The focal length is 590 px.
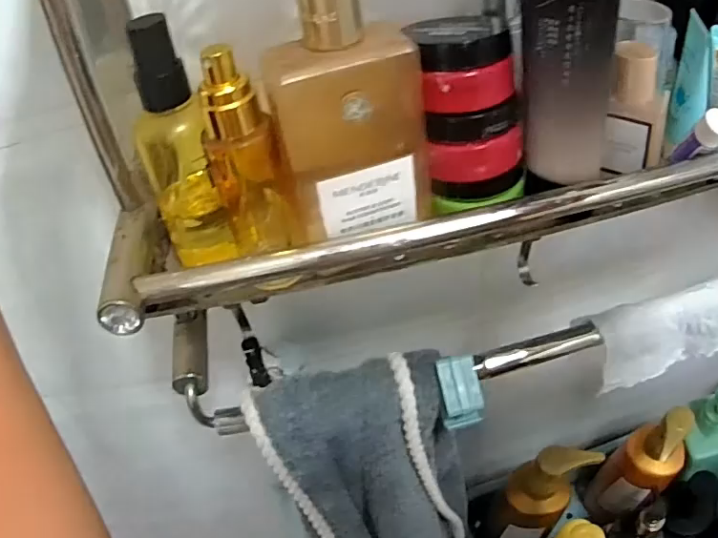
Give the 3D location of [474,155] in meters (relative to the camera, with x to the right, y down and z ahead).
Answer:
(0.062, -0.060, 0.304)

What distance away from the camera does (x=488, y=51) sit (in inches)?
10.87

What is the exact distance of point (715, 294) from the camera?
380 millimetres

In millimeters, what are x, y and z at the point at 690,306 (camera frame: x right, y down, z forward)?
(242, 34, 383)

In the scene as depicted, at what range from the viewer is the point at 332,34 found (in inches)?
9.56

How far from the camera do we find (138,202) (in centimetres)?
32.6

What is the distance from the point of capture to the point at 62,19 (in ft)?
0.788

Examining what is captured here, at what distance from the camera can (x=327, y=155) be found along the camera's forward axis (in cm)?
28.1

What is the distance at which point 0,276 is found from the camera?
0.450 meters

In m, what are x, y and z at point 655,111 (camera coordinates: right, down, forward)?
(0.171, -0.087, 0.299)

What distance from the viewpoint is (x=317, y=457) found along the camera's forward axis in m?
0.380

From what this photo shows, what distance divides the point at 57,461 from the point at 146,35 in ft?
0.631

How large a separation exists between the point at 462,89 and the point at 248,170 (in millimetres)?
113

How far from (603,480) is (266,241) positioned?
0.509m

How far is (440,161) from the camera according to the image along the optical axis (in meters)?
0.300
